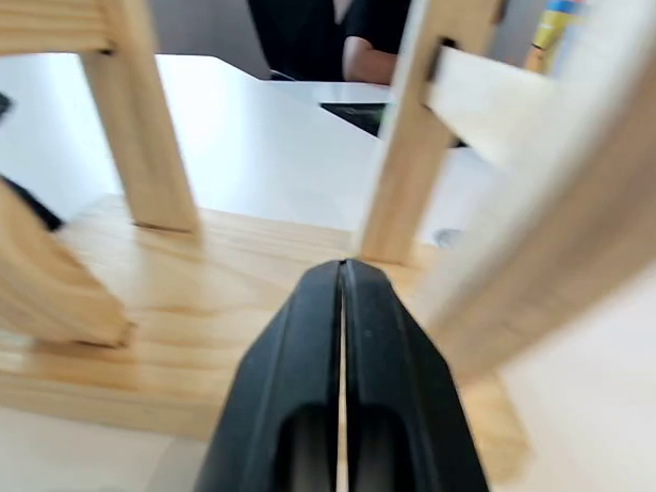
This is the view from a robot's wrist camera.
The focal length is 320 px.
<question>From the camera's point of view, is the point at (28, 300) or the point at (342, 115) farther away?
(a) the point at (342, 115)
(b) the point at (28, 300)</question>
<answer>(a)</answer>
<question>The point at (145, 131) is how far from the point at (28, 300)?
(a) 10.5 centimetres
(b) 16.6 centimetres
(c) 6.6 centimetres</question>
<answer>(a)</answer>
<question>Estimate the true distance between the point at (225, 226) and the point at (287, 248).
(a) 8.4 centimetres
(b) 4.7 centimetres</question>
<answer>(b)</answer>
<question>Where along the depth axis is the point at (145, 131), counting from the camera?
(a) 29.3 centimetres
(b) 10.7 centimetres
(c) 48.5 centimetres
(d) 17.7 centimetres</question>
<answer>(d)</answer>
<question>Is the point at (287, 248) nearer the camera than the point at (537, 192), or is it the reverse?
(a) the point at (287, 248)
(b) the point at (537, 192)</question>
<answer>(b)</answer>
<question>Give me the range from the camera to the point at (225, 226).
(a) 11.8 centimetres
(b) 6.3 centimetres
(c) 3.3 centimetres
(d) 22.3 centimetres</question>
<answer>(d)</answer>
